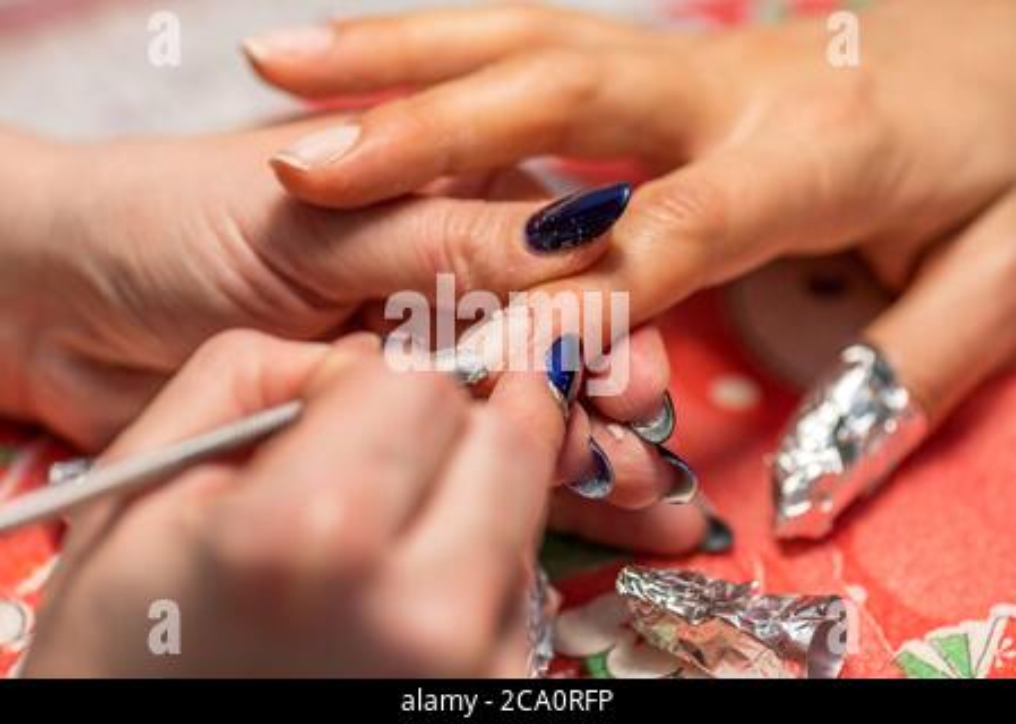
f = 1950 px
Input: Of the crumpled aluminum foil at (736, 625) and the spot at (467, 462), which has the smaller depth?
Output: the spot at (467, 462)
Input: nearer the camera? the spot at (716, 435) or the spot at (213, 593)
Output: the spot at (213, 593)
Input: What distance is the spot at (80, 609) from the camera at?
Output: 11.4 in
